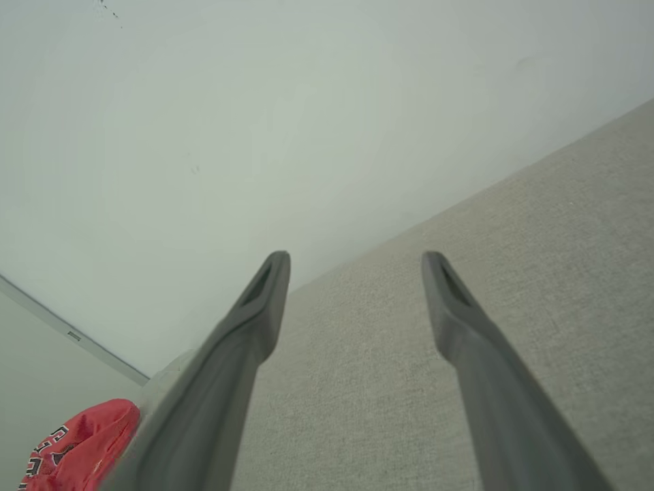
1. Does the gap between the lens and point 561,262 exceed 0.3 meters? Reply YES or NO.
NO
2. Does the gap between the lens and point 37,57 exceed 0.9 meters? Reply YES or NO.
NO
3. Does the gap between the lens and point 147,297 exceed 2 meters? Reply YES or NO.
NO
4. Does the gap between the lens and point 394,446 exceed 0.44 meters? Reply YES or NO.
NO
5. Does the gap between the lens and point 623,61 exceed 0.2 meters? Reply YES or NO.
YES
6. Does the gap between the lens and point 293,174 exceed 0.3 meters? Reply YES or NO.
YES
